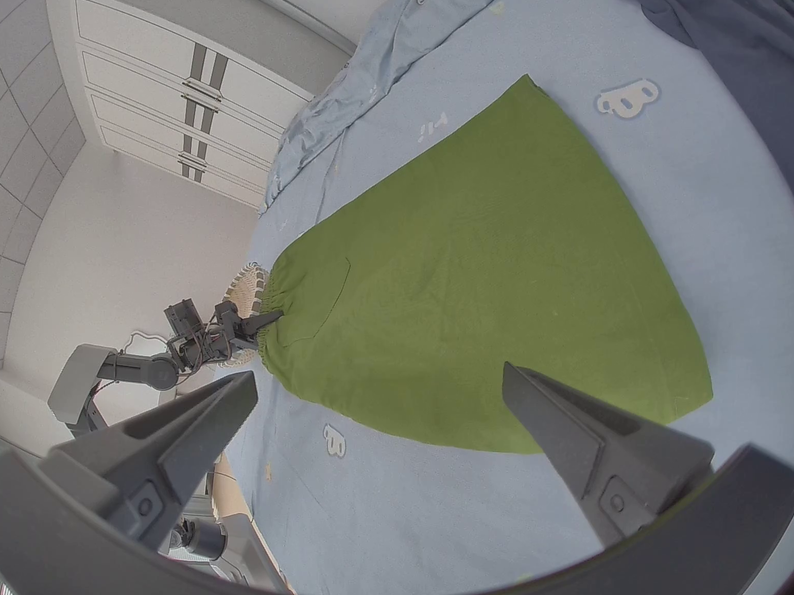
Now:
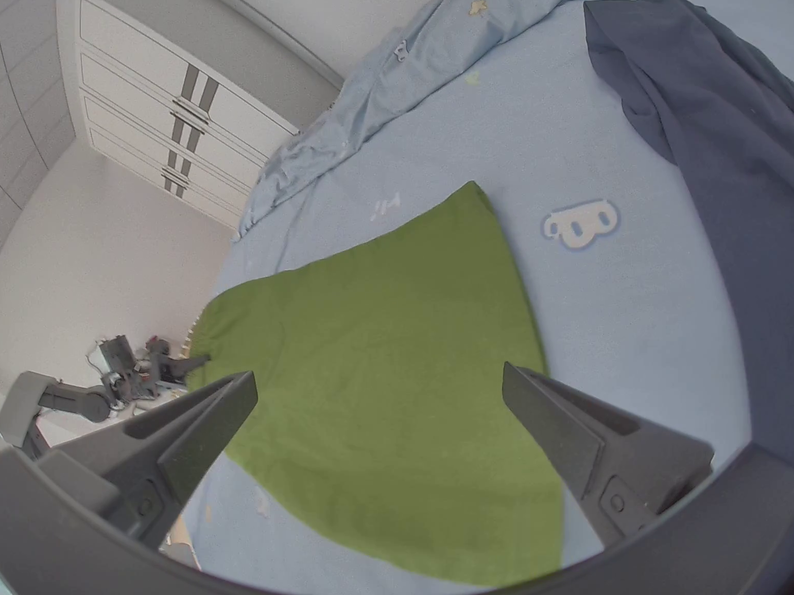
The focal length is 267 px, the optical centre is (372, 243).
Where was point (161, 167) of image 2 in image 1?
[177, 154]
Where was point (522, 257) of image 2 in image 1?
[582, 132]
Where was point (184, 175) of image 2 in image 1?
[200, 158]
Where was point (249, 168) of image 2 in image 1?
[267, 141]
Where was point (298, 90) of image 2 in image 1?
[308, 57]
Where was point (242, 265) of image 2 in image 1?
[275, 229]
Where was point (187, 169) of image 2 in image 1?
[204, 151]
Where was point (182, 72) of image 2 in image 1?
[189, 52]
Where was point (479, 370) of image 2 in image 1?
[567, 229]
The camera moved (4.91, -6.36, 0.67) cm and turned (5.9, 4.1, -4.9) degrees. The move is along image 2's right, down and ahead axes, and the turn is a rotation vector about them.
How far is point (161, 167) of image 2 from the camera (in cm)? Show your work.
In image 1: (177, 154)
Lens distortion: too large to triangulate
Depth by eye ≈ 171.6 cm
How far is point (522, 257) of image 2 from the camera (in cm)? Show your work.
In image 1: (582, 132)
Lens distortion: too large to triangulate
Depth by eye ≈ 17.5 cm
